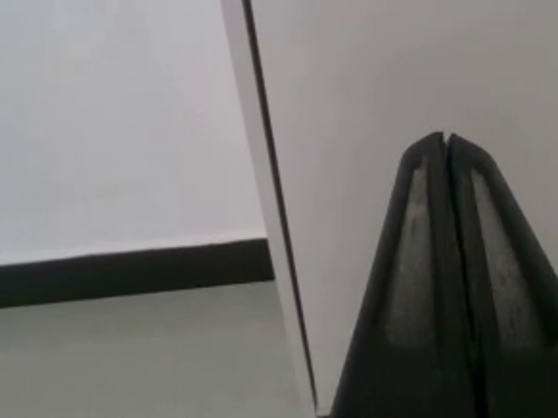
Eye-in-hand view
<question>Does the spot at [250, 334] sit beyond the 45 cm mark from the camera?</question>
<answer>Yes</answer>
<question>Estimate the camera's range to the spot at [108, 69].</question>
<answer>64.7 cm</answer>
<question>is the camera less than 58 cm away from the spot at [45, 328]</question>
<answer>No</answer>
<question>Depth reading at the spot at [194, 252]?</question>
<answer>80.4 cm</answer>
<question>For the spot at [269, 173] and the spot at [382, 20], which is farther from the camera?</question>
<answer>The spot at [269, 173]</answer>
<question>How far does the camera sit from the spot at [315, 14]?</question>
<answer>27.3 cm</answer>
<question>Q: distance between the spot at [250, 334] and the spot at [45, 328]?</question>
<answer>25.6 cm</answer>
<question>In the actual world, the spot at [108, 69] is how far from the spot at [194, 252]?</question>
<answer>25.4 cm</answer>
